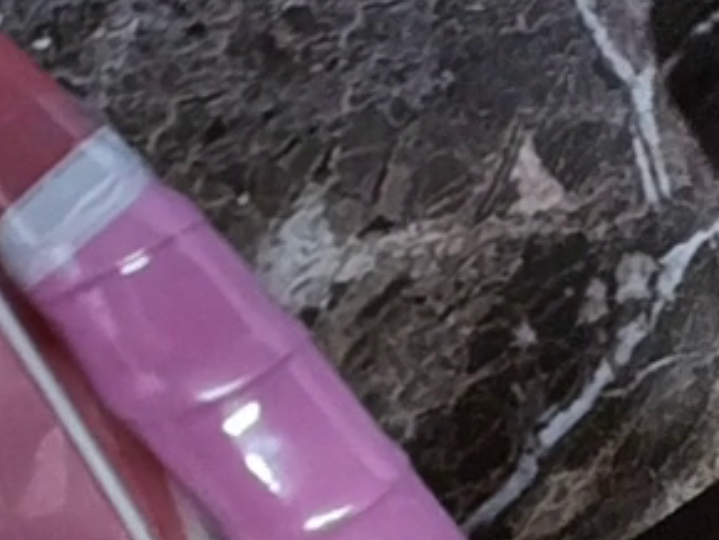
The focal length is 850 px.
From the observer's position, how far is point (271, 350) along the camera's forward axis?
0.105m

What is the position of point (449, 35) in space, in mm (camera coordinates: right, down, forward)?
(18, -45, 159)

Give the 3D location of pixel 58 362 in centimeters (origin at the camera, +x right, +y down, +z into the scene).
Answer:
(-3.8, 1.2, 10.2)

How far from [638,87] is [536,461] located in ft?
0.279

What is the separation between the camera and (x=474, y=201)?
0.161 m

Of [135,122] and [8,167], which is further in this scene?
[135,122]

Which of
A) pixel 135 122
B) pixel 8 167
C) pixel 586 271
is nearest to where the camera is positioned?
pixel 8 167

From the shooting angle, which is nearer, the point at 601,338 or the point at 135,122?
the point at 135,122

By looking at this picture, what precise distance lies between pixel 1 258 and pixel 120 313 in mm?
16

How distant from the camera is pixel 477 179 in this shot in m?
0.162

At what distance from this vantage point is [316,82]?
14.5 centimetres

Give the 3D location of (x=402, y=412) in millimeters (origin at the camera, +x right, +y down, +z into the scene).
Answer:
(8, 26, 154)

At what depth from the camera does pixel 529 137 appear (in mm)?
168

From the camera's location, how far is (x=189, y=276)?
10.1 cm

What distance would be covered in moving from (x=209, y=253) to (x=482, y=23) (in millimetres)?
87

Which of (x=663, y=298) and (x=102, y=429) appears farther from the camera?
(x=663, y=298)

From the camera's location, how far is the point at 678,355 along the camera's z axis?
0.190 m

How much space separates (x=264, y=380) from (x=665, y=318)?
11.8cm

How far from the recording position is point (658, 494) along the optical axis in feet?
0.618

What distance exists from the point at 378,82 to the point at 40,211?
7.4 cm

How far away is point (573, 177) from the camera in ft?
0.570

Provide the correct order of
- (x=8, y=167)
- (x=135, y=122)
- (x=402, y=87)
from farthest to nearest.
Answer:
(x=402, y=87) → (x=135, y=122) → (x=8, y=167)

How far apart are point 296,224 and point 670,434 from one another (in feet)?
0.349
